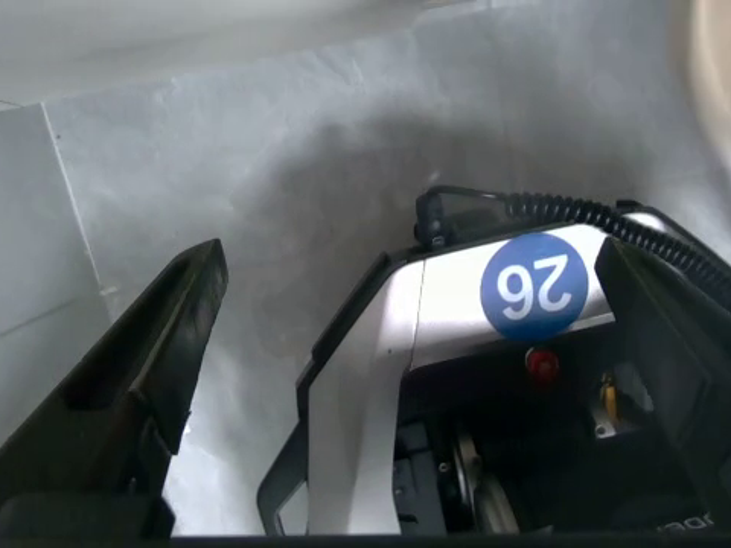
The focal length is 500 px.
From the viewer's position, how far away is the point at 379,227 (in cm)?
65.7

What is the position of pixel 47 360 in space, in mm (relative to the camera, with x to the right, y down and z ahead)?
(-344, 93, 542)

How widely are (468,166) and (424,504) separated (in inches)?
16.18

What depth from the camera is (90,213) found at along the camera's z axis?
2.084 ft

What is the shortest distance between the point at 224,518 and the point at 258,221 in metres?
0.445

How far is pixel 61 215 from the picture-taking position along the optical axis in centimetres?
61.2

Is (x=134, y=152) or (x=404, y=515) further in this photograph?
(x=134, y=152)

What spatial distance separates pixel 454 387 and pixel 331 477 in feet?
0.484

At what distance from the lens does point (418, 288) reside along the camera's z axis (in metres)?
0.431

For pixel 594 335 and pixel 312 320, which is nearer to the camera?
pixel 594 335

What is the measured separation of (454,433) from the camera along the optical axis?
1.693 ft

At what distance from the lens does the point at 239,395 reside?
69.5 cm

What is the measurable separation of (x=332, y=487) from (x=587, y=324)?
0.935ft

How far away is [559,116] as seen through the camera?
0.639m

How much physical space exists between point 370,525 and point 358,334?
19.5cm

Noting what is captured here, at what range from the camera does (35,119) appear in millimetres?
596

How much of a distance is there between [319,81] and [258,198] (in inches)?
6.45

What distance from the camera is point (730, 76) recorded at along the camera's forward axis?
25.16 inches

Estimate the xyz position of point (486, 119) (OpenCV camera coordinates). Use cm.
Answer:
(15.6, -19.8, 63.6)

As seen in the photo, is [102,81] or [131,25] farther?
[102,81]

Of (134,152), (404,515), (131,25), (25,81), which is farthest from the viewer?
(134,152)

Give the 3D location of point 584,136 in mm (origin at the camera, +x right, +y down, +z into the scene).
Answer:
(287, -181, 646)

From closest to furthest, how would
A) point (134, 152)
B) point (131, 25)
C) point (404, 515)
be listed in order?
1. point (131, 25)
2. point (404, 515)
3. point (134, 152)
